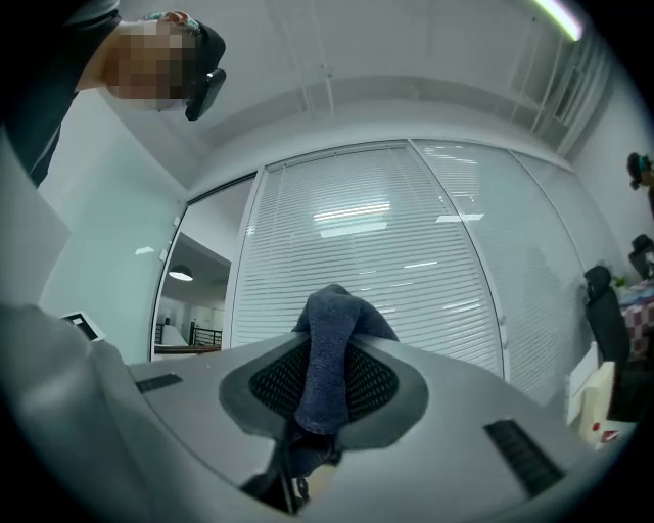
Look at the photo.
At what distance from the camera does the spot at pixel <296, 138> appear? About 118 cm.
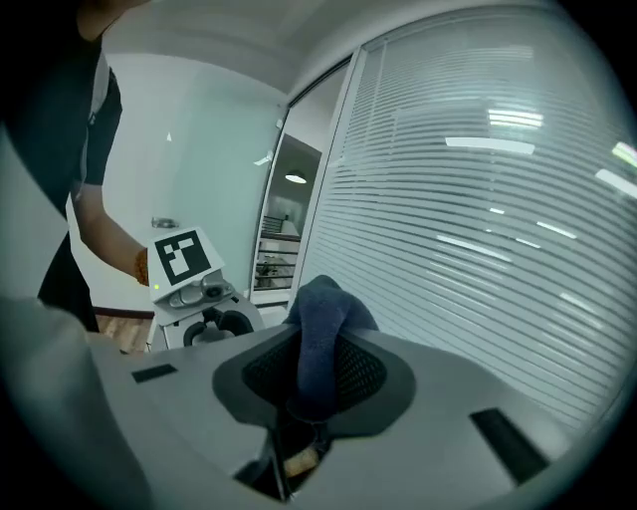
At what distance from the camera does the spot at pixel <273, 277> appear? About 202 cm.
